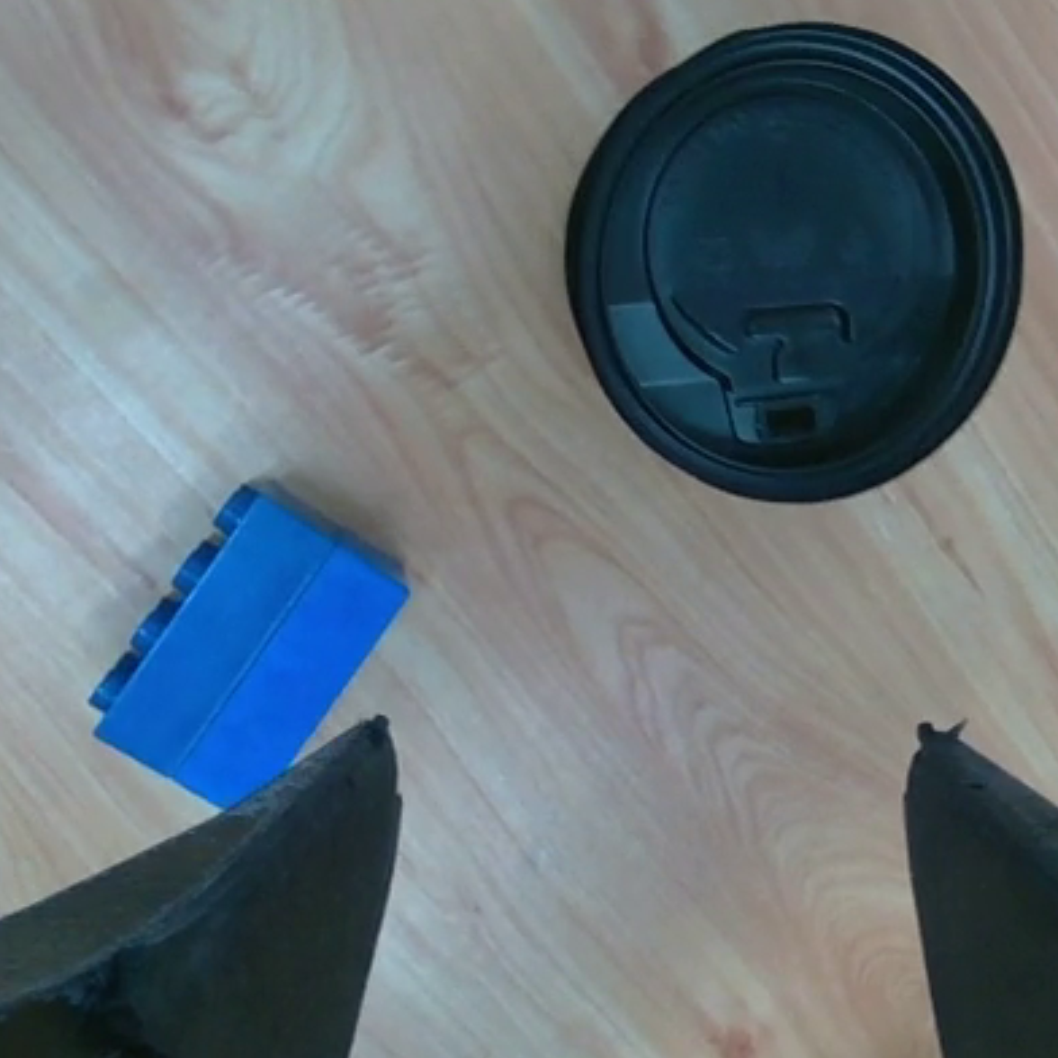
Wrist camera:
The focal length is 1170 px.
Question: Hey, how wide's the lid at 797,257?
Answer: It's about 9.3cm across.

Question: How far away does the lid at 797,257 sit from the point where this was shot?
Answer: I'd say 24.3cm.

